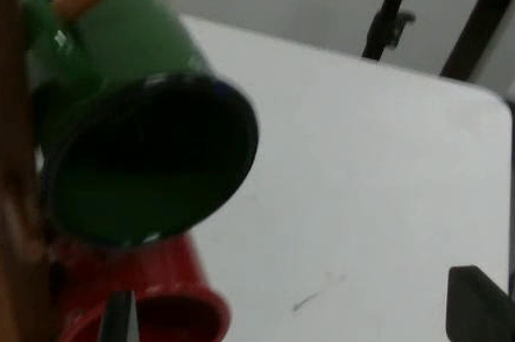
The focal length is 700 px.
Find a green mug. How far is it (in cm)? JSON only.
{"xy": [149, 140], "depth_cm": 33.3}
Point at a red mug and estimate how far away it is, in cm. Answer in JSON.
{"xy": [183, 315], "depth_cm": 41.4}
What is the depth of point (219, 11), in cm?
114.2
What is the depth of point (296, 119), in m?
0.593
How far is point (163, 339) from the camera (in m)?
0.416
